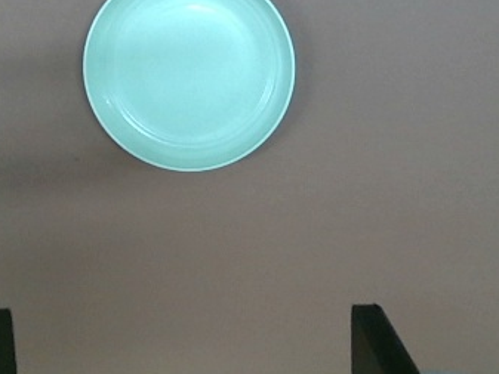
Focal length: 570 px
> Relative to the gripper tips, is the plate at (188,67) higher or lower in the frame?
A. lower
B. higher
B
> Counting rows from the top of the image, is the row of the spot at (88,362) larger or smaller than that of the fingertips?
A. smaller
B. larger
B
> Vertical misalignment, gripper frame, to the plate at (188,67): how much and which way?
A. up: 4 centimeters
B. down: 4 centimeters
A
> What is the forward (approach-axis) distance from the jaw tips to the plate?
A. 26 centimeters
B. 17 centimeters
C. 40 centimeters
C
